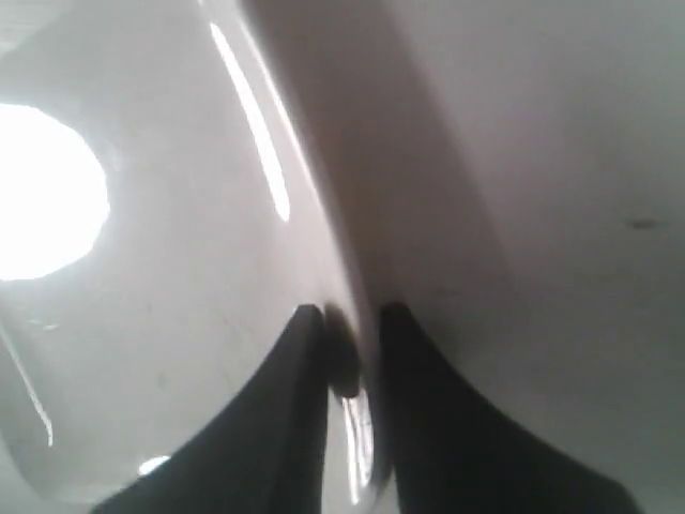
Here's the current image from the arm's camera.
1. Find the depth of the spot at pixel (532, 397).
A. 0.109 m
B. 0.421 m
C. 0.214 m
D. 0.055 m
A. 0.109 m
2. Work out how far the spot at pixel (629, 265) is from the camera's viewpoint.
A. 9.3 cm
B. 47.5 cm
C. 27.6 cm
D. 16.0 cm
A. 9.3 cm
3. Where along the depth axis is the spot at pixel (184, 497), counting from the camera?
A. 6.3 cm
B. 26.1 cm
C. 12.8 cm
A. 6.3 cm
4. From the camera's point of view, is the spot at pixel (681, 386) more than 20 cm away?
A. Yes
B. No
B. No
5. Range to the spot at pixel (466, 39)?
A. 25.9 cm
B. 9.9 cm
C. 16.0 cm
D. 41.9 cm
B. 9.9 cm
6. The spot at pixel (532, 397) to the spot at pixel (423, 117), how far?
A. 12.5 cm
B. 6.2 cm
B. 6.2 cm
